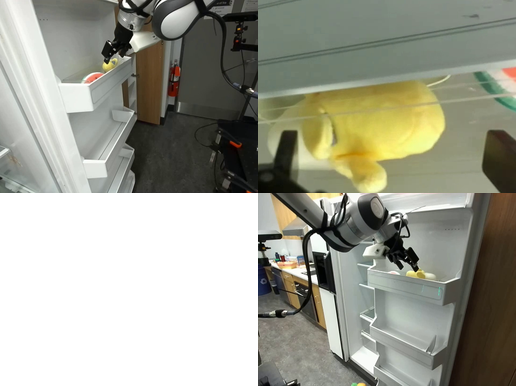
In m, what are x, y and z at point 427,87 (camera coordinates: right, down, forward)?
(0.022, -0.005, 0.198)

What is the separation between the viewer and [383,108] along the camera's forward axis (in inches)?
7.35

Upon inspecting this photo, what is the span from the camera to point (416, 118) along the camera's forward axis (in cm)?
18.7

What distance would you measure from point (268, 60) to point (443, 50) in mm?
92

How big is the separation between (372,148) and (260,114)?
7.7 centimetres

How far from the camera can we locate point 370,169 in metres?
0.192

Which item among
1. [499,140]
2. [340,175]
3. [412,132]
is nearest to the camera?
[499,140]

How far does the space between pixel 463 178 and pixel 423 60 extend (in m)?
0.163

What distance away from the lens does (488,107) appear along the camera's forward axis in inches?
13.03

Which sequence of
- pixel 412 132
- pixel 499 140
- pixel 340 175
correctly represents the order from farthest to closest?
pixel 340 175 → pixel 412 132 → pixel 499 140

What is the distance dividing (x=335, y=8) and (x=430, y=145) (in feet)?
0.309

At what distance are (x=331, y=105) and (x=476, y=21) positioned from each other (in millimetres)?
87

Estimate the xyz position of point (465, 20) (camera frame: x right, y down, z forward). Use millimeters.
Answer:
(36, -35, 171)

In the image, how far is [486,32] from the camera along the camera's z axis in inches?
6.47

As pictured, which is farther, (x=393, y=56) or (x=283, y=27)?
(x=283, y=27)

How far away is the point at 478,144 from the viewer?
316 millimetres

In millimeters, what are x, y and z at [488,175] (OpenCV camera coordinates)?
(45, 36, 167)

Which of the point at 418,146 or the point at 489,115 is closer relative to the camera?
the point at 418,146

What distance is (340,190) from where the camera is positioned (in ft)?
0.982

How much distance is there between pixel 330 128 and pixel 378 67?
50mm

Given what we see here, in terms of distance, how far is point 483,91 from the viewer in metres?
0.213

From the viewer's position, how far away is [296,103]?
0.685 ft

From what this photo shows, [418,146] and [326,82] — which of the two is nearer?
[326,82]
